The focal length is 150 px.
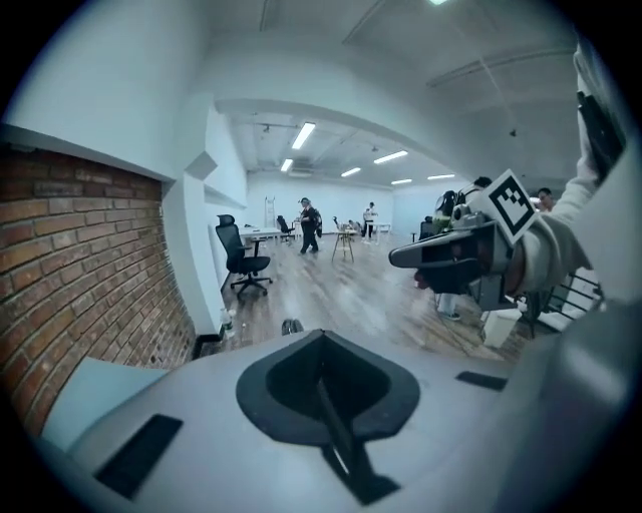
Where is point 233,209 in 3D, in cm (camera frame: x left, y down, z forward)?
(229.7, -122.9, 360.8)

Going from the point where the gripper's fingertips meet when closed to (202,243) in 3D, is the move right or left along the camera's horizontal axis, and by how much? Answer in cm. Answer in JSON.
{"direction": "left", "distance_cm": 107.0}

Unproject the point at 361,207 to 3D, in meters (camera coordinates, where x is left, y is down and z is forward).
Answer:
(-1.926, -2.239, 6.696)

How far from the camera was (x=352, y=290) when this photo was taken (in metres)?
2.275

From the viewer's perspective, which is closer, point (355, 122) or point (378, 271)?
point (355, 122)

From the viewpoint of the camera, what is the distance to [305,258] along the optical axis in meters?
3.940

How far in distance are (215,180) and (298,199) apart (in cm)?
484.5

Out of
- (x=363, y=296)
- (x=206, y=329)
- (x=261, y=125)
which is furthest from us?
(x=261, y=125)

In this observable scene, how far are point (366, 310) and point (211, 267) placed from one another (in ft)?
5.990

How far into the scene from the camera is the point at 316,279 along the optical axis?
2.667 m

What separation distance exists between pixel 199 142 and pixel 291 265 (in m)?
2.818

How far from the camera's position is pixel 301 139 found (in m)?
2.983

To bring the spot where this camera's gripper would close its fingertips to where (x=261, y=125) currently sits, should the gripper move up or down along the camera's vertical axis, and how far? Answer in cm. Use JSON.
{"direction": "up", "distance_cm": 308.6}

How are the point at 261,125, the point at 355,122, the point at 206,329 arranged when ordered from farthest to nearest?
the point at 261,125, the point at 355,122, the point at 206,329

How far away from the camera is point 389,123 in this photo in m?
1.358

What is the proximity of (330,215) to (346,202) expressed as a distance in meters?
0.943

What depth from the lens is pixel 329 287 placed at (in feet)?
7.849

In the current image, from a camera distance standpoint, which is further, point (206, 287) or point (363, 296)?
point (363, 296)

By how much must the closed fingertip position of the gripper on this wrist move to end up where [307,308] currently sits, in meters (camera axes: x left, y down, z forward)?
(0.165, 0.601, 1.729)

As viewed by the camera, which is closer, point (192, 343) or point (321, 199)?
point (192, 343)

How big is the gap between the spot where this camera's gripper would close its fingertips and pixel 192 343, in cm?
157.8

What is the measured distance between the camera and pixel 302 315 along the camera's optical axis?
170.3cm

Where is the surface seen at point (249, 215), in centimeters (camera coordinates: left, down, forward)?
(303.7, -173.4, 605.8)

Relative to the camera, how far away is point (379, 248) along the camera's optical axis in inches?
191.09

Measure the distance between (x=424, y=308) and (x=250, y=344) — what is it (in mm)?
2098

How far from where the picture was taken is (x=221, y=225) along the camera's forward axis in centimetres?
189.5

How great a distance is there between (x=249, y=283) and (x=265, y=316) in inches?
29.83
